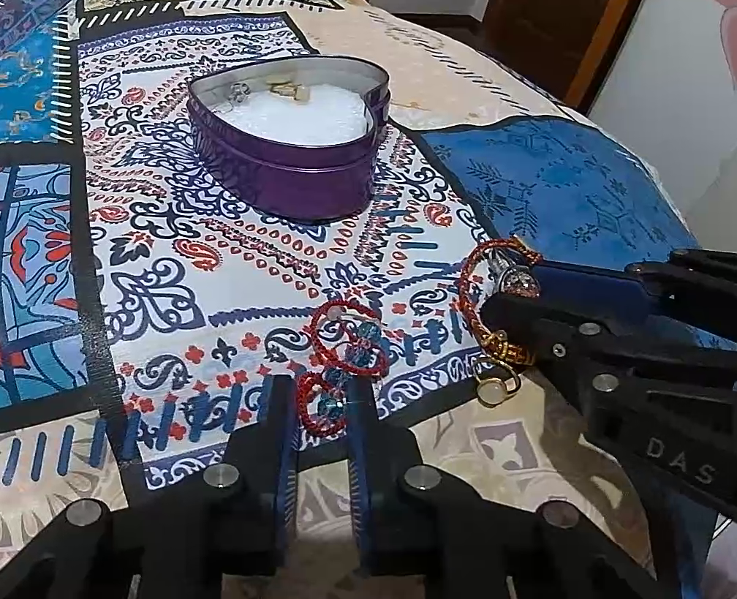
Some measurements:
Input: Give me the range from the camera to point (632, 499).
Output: It's 12.5cm away.
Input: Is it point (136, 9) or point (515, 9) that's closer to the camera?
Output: point (136, 9)
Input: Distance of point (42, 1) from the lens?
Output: I'd estimate 29.6cm.
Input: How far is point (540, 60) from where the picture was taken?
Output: 169.5cm or so.
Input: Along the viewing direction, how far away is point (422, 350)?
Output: I'd say 14.5cm.
